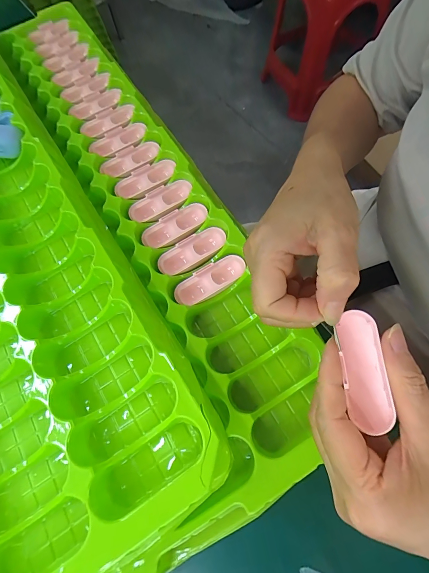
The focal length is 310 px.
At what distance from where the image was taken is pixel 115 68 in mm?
342

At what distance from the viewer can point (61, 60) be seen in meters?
0.368

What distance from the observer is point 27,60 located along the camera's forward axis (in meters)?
0.355

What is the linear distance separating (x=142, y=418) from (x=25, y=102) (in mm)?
335

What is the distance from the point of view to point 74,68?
359 mm

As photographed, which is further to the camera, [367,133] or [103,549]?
[367,133]

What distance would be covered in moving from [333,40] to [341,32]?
43 millimetres

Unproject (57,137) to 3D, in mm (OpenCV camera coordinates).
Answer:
(-168, -160, 328)

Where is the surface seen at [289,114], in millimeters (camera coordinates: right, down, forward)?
(318, -731, 1308)

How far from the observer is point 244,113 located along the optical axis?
1377 mm

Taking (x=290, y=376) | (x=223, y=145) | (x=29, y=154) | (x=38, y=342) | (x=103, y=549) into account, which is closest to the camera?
(x=103, y=549)

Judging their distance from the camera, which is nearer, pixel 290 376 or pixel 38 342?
pixel 38 342

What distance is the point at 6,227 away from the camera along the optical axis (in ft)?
0.870

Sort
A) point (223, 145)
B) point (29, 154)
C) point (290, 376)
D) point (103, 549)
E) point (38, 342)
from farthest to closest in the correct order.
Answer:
point (223, 145), point (29, 154), point (290, 376), point (38, 342), point (103, 549)

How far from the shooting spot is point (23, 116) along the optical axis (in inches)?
11.64

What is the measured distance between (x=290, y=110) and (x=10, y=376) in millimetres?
1384

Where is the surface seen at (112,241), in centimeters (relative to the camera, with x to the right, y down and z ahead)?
(-8.8, -3.8, 26.4)

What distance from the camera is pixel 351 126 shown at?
10.93 inches

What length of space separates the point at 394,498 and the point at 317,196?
155 mm

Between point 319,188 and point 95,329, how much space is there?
189mm

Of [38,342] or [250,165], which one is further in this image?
[250,165]

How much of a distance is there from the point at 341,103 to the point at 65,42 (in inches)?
13.35

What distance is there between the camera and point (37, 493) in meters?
0.199
